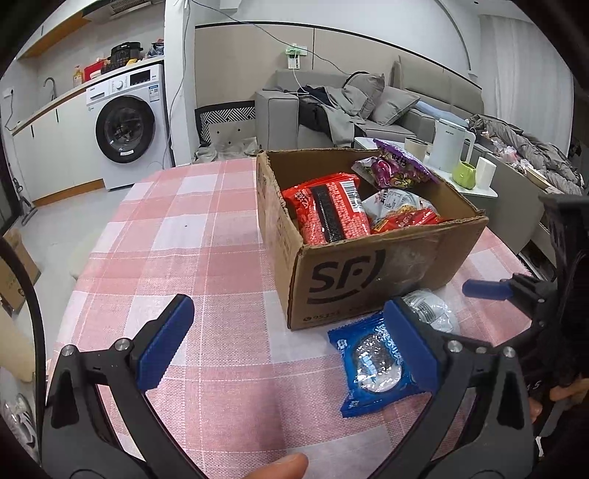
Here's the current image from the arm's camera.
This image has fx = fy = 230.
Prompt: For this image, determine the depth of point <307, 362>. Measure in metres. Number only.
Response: 0.199

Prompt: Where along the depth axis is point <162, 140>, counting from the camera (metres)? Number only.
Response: 1.661

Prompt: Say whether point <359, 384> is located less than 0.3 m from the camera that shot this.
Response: Yes.

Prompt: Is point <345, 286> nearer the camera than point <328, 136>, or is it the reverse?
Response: point <345, 286>

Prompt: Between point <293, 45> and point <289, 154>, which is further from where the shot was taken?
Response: point <293, 45>

